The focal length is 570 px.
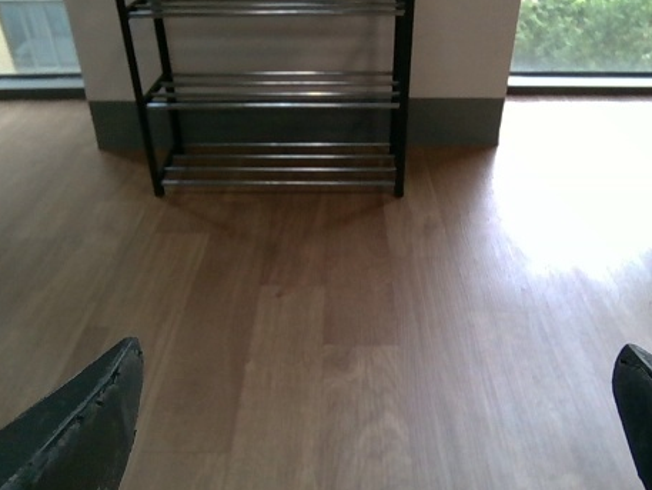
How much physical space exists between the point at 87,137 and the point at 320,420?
1.02 metres

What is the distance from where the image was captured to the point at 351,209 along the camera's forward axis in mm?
1126

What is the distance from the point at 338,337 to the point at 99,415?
74.9 centimetres

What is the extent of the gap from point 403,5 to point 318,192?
0.40 meters

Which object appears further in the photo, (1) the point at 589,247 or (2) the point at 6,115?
(2) the point at 6,115

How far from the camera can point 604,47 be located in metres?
1.62

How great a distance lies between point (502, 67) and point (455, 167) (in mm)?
244

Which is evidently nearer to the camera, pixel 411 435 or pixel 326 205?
pixel 411 435

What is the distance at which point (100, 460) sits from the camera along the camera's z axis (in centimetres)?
8.4

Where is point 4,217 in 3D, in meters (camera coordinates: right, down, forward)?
(-0.617, -0.052, 1.093)

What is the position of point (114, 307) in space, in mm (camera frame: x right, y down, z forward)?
(-323, 96, 874)

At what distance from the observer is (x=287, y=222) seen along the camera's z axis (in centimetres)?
108.4

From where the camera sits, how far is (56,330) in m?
0.83

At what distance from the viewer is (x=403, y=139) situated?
1.16 meters

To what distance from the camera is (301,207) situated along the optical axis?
1130mm

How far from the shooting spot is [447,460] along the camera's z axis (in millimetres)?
656

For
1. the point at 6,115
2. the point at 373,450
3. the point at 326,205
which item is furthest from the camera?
the point at 6,115

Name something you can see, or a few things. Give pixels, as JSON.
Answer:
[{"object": "rack", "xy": [277, 40]}]
